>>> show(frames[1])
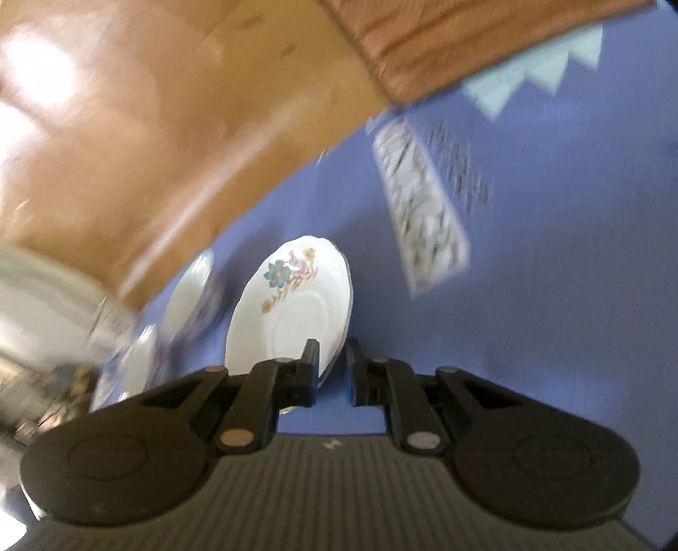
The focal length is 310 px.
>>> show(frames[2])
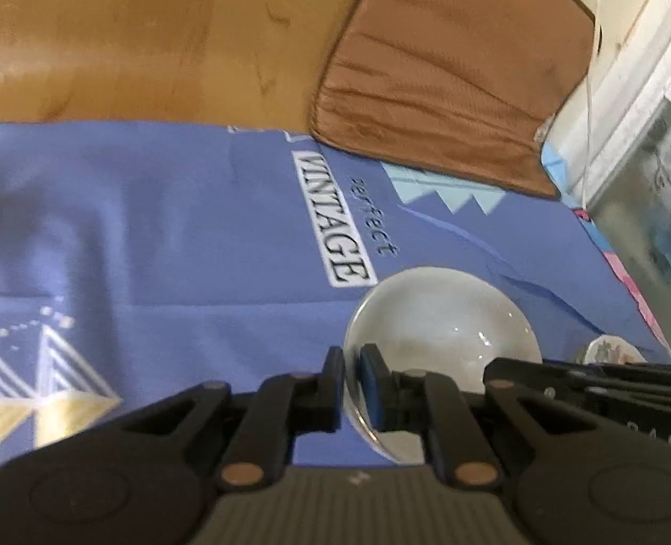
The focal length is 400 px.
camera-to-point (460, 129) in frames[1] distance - 19.5cm
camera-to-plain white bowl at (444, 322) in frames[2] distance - 17.1cm
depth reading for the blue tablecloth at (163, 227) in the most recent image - 25.9cm
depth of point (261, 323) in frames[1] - 20.9cm
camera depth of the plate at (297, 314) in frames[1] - 19.6cm
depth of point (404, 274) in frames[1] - 17.2cm
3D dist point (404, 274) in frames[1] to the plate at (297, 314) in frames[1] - 7.1cm
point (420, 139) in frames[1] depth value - 22.1cm
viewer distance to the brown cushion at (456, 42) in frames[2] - 40.0cm
